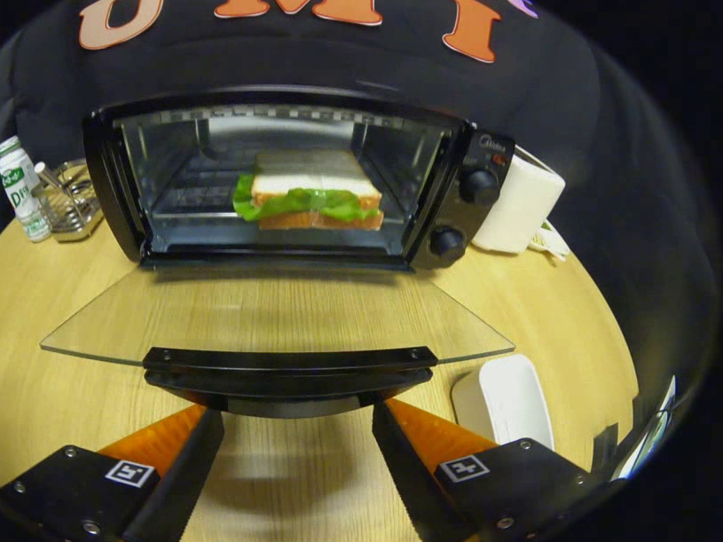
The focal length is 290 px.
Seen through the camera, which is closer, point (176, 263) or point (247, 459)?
point (247, 459)

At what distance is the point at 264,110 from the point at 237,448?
10.02 inches

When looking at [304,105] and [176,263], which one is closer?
[304,105]

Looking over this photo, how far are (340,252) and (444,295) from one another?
128 mm

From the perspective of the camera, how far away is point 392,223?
26.9 cm

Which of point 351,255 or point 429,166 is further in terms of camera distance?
point 351,255

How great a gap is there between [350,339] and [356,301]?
0.047 metres

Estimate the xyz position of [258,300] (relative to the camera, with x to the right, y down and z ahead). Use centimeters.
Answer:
(-8.9, 2.9, 24.1)

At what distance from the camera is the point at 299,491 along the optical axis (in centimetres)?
13.0

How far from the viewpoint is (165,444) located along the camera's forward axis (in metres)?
0.073

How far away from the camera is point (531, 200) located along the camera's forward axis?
0.316 meters

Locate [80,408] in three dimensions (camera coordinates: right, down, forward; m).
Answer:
(-0.201, 0.119, 0.113)

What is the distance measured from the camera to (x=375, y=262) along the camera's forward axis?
0.268 meters

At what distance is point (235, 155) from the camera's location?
0.302 meters

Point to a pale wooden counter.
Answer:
[10,381]

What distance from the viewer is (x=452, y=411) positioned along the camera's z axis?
204 mm

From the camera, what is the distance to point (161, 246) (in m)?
0.207

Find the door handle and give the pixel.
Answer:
(289, 377)

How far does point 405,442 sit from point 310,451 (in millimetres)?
95
